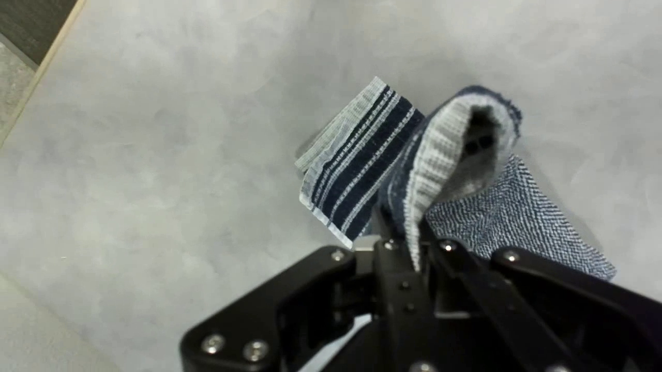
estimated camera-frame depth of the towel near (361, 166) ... 39.7 cm
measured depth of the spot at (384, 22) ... 38.2 cm
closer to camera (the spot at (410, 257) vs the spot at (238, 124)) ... the spot at (410, 257)
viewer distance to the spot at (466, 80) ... 37.8 cm
